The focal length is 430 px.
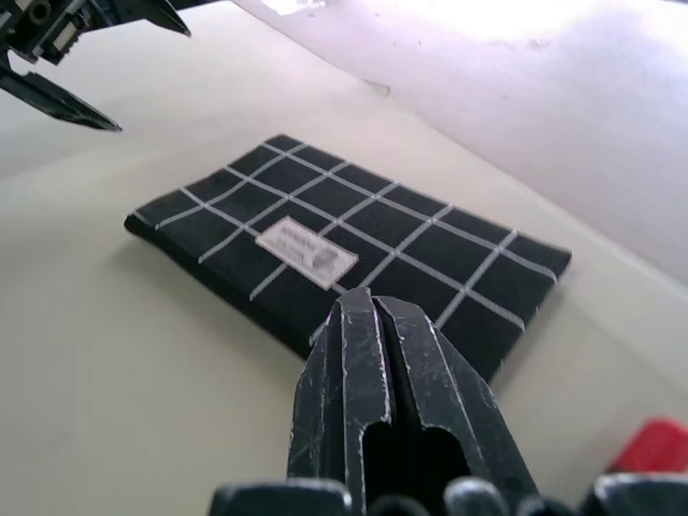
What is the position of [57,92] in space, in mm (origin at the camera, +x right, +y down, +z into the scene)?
(-161, -94, 239)

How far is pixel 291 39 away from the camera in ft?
1.52

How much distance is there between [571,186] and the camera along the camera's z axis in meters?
0.26

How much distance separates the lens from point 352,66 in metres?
0.41

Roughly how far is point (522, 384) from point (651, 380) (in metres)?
0.05

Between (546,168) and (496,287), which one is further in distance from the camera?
(546,168)

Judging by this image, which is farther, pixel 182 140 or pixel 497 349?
pixel 182 140

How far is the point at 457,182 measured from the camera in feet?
0.88

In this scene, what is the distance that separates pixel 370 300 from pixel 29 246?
0.846ft

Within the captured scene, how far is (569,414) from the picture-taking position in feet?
0.53

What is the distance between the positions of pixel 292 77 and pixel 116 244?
0.770 feet

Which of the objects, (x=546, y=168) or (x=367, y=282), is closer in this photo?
(x=367, y=282)

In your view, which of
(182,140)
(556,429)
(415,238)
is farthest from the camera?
(182,140)

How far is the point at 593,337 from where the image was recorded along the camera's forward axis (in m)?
0.18

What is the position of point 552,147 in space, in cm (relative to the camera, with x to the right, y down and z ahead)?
(14.7, -7.6, 29.0)

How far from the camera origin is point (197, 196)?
0.26 metres

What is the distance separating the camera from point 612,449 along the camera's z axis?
0.15 m

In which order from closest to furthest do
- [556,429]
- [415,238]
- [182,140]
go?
[556,429] < [415,238] < [182,140]

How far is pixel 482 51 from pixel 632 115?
15.8 cm

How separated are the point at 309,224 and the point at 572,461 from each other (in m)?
0.16

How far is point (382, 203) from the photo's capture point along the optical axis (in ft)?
0.81

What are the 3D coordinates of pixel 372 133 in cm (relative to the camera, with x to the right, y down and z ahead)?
(2.5, -9.2, 31.4)

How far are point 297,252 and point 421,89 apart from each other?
0.22 metres
